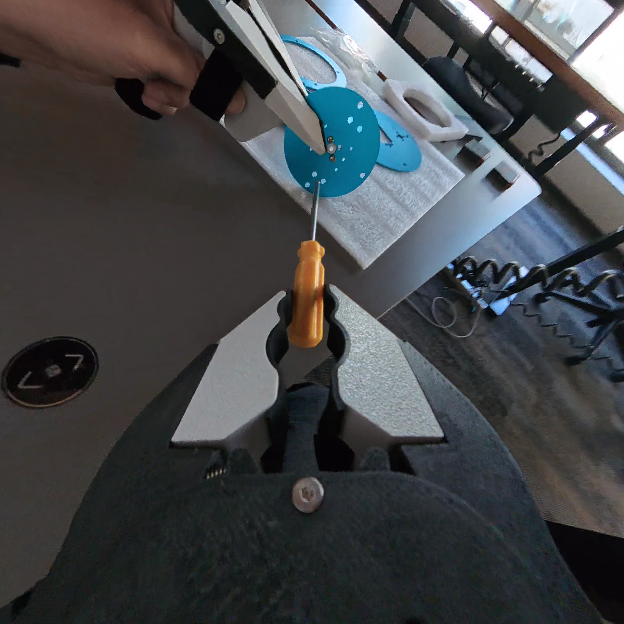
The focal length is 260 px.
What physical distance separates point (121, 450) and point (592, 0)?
227.4cm

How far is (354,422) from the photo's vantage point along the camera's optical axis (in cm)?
6.9

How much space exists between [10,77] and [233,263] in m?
0.208

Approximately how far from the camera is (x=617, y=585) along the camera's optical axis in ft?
0.925

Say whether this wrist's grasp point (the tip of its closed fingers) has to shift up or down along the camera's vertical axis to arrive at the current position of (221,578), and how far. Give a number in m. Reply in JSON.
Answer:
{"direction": "down", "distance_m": 0.054}

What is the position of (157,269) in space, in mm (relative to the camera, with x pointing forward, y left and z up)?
(167, 99, 27)

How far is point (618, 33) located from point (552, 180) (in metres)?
0.995

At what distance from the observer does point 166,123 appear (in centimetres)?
22.1

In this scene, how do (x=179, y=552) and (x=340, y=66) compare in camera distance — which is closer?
(x=179, y=552)

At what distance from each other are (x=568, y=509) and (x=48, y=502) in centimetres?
167.7

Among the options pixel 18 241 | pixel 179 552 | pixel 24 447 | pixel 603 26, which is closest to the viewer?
pixel 179 552

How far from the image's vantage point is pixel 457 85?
1320mm

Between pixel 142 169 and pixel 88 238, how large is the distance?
70 mm

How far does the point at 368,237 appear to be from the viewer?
247 millimetres

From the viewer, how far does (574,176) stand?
2.318 meters

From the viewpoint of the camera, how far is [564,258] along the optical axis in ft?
4.178

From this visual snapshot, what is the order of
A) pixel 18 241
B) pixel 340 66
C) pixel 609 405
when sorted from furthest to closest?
pixel 609 405, pixel 340 66, pixel 18 241

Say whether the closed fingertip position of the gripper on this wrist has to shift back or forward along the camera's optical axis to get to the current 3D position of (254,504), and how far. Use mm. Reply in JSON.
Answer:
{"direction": "back", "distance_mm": 104}

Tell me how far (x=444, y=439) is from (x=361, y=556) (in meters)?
0.033

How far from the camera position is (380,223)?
262mm

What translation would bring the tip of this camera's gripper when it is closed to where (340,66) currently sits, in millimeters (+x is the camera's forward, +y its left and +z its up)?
(231, -44, 347)

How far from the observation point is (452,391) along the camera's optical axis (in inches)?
2.96

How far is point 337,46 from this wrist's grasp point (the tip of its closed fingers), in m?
0.467

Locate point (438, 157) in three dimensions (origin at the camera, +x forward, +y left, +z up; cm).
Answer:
(36.8, -17.7, 21.7)

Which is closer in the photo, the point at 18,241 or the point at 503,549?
the point at 503,549

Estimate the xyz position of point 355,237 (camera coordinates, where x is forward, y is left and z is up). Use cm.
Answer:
(24.1, -4.0, 6.8)

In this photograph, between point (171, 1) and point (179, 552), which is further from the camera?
point (171, 1)
